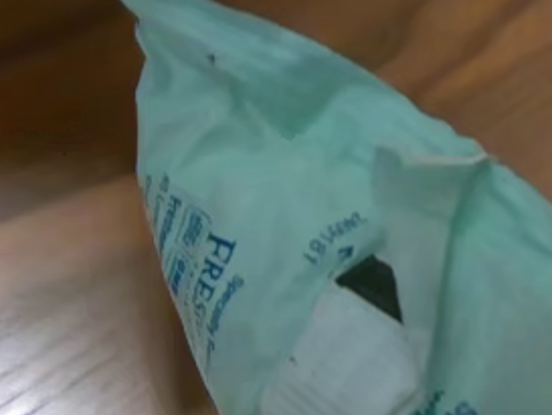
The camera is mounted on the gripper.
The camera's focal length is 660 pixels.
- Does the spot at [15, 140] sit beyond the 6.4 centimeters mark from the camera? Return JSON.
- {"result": true}
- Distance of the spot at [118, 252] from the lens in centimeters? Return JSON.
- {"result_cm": 14.6}
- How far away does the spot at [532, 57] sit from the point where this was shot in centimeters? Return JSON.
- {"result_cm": 18.7}
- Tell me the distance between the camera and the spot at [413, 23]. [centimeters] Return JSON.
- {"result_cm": 16.6}
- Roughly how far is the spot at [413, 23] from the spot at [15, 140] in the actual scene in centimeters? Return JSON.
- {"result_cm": 9.8}
